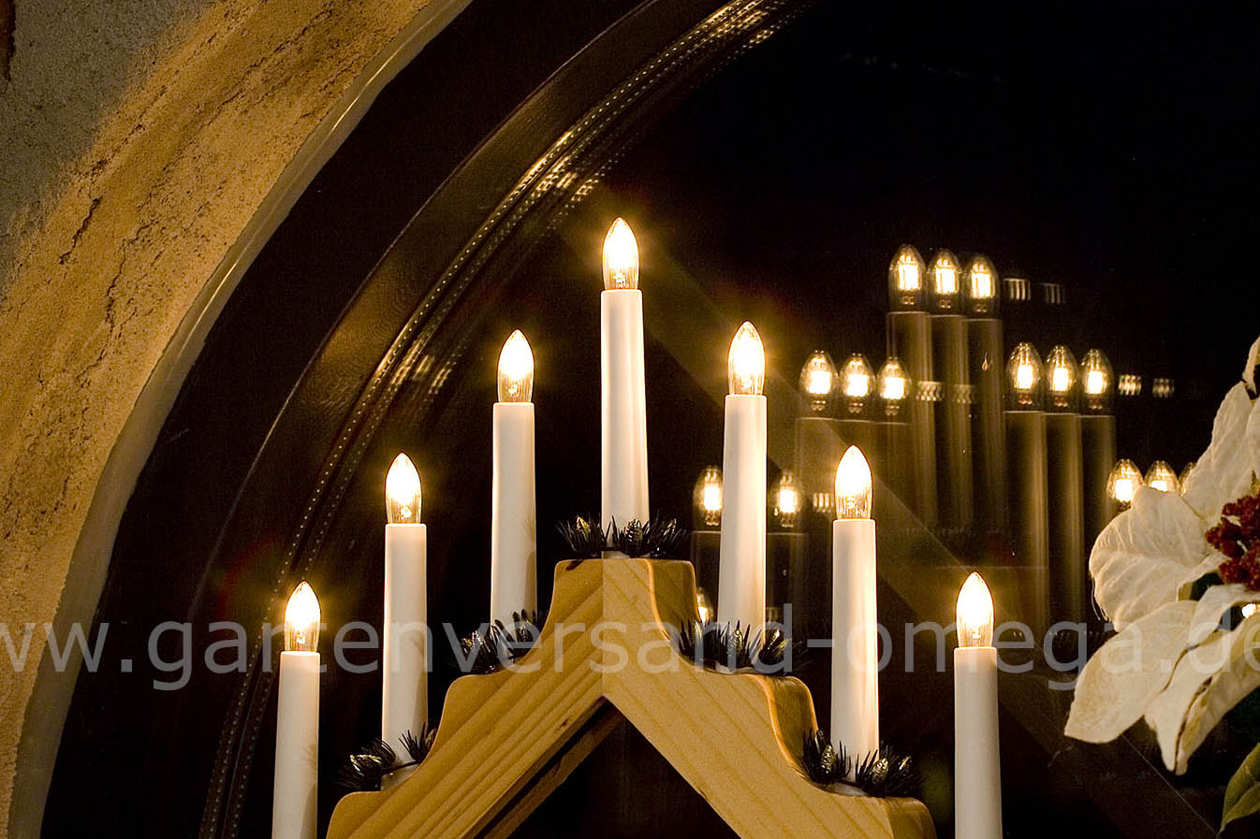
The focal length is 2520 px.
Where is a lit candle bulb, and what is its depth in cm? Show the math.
Position in the image: (855, 610)
Endpoints: (852, 446), (855, 755)
Span in pixels = √((855 - 852)² + (755 - 446)²) = 309 px
Real span ≈ 13.5 cm
Depth = focal length × real span / span in pixels = 2520 × 13.5 / 309 = 110.1 cm
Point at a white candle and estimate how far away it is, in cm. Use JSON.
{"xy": [977, 739], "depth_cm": 108.8}
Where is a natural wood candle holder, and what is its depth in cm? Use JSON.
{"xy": [719, 760], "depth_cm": 109.2}
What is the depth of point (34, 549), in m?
1.280
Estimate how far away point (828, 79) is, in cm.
124.5
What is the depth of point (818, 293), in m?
1.241
